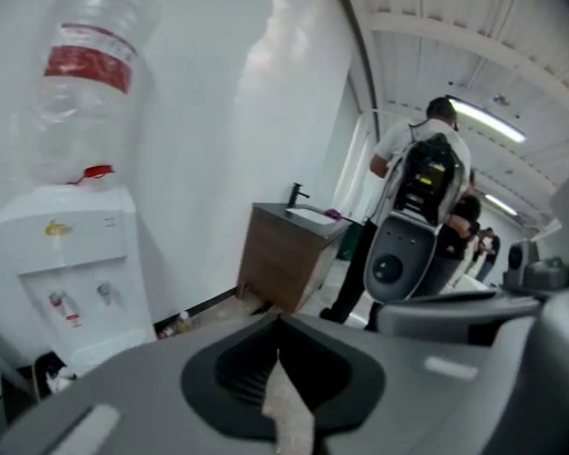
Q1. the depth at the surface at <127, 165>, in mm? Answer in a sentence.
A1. The surface at <127, 165> lies at roughly 374 millimetres from the camera.

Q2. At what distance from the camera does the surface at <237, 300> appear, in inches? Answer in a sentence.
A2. The distance from the camera to the surface at <237, 300> is 43.8 inches.

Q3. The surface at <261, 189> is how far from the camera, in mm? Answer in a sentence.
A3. The z-distance from the camera to the surface at <261, 189> is 975 millimetres.

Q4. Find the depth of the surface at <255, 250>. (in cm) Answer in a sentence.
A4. Looking through the camera, the surface at <255, 250> is about 101.0 centimetres away.

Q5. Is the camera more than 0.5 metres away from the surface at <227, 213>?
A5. Yes

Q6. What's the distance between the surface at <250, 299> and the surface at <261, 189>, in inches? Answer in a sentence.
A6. The Euclidean distance from the surface at <250, 299> to the surface at <261, 189> measures 31.5 inches.

